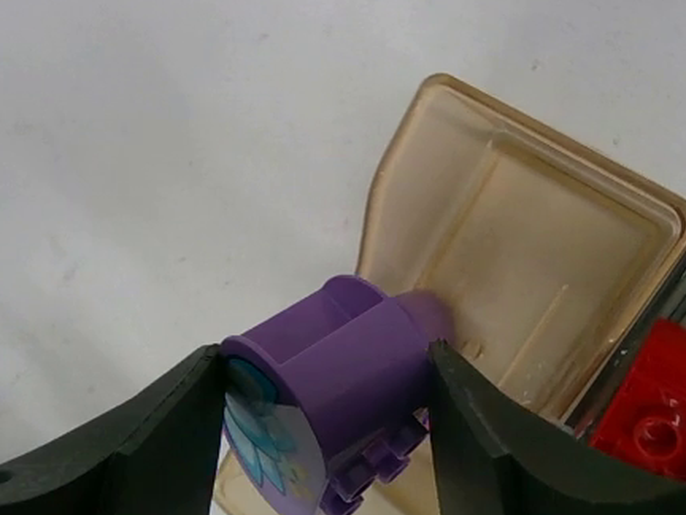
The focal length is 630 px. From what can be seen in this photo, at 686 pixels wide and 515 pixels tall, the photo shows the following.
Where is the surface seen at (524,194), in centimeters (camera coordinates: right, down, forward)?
(6.5, -2.2, 22.3)

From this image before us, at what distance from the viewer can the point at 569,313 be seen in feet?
0.709

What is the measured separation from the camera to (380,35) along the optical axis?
0.822 feet

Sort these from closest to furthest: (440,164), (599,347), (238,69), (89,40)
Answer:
(599,347)
(440,164)
(238,69)
(89,40)

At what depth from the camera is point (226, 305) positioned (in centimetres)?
29.2

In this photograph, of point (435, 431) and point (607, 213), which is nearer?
point (435, 431)

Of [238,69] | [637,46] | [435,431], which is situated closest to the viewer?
[435,431]

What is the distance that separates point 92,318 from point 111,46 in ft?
0.469

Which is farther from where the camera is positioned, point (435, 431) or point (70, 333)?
point (70, 333)

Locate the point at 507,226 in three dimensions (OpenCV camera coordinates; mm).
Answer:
(59, -11, 226)

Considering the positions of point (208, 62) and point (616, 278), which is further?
point (208, 62)

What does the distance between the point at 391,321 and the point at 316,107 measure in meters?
0.151

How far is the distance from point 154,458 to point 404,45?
0.195m

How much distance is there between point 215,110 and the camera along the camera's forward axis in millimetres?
293

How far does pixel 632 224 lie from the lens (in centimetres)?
20.6

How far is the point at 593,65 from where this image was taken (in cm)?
21.2

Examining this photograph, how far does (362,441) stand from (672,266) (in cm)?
8.1

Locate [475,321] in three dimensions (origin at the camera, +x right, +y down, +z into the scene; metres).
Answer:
(0.049, 0.024, 0.233)

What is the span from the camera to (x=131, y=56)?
31.9 centimetres

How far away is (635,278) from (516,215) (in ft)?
0.149

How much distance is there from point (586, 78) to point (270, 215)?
13.9 cm

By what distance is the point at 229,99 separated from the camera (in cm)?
28.9

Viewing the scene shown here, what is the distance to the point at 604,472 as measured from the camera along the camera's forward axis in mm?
72
